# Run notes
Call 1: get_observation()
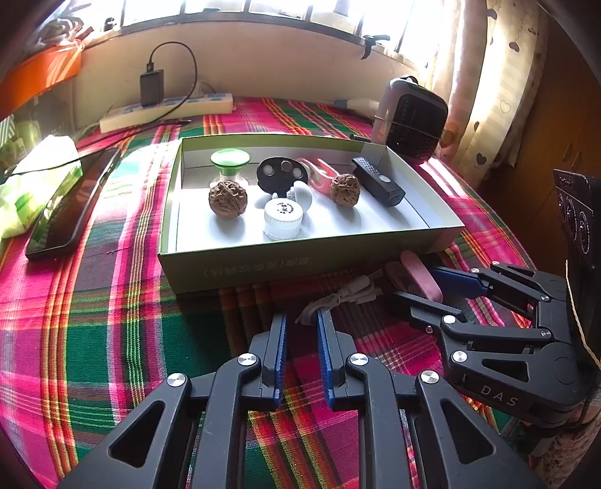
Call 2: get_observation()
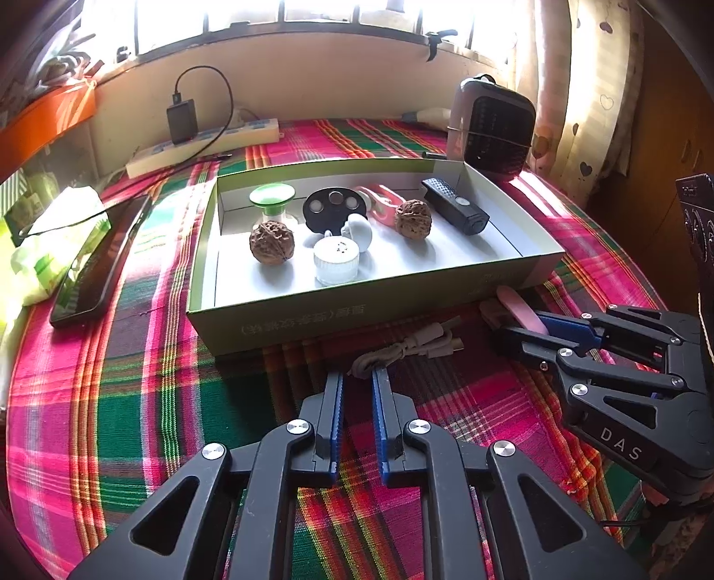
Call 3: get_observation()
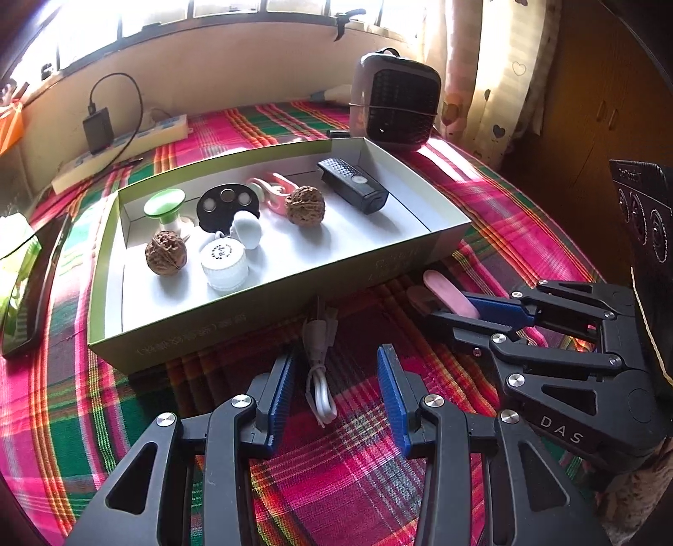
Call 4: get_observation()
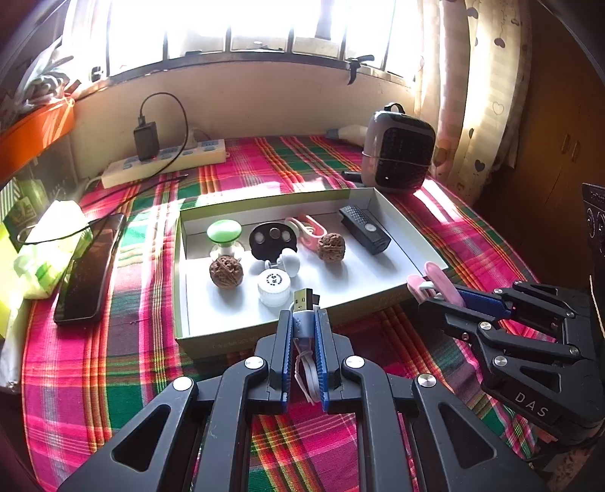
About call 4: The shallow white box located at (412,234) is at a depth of 239 mm.
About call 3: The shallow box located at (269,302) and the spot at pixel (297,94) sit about 531 mm from each other.
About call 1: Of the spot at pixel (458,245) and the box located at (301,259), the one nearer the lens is the box located at (301,259).
